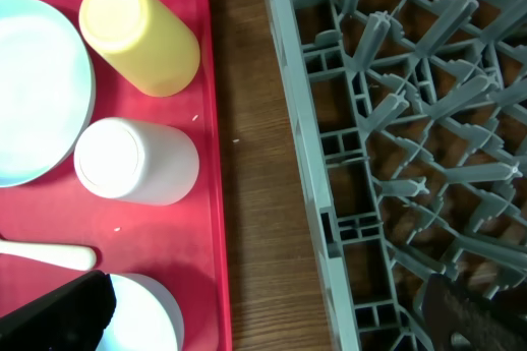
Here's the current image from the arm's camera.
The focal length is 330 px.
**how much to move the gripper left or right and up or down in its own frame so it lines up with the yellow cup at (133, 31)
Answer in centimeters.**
Left: 9.3 centimeters, up: 6.2 centimeters.

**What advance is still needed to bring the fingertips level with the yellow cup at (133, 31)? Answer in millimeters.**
Approx. 174 millimeters.

